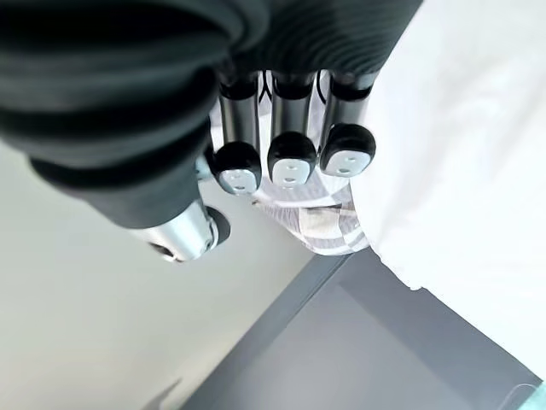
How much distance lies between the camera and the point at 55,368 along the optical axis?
986mm

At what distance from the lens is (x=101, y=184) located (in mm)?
64

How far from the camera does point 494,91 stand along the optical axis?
9.14 inches

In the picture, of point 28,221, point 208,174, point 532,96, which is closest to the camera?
point 208,174

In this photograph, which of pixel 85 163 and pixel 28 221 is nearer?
pixel 85 163

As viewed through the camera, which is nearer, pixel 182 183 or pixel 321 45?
pixel 321 45

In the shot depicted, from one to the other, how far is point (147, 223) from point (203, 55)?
0.255 feet

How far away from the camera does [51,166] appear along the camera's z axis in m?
0.06

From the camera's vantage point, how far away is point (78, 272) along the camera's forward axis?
0.94 metres

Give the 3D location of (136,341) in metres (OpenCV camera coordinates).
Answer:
(-0.565, 0.548, 1.119)

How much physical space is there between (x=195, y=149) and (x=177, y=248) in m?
0.15

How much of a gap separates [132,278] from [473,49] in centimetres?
115.9

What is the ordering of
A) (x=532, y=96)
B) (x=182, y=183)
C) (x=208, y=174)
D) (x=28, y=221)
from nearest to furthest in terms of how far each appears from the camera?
(x=182, y=183) → (x=208, y=174) → (x=532, y=96) → (x=28, y=221)

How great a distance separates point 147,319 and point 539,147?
1279 millimetres

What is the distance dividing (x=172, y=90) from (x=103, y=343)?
1.32 metres

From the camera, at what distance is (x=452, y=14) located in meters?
0.21

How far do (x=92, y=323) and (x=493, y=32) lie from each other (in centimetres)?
132.1

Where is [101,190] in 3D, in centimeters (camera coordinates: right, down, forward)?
(-4.2, -0.6, 6.5)

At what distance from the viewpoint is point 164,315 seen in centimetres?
115.0

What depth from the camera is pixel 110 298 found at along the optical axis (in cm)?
101.9

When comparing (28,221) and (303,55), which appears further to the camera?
(28,221)

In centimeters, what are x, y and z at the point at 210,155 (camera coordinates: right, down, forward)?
(-2.6, -2.8, 12.1)

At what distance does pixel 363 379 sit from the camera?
1242 mm
